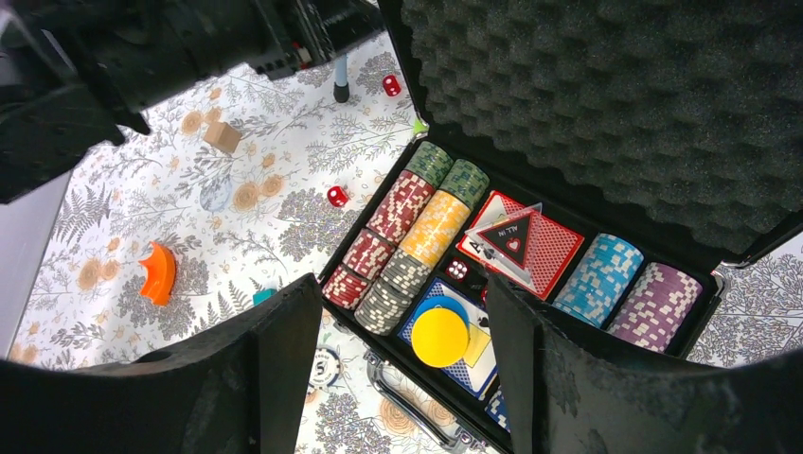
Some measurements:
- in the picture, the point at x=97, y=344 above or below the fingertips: below
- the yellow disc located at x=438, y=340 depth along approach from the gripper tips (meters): 0.072
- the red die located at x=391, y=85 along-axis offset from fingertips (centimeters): 36.2
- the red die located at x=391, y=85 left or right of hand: left
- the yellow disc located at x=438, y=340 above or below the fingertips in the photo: below
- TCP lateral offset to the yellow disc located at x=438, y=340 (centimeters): 2.9 right
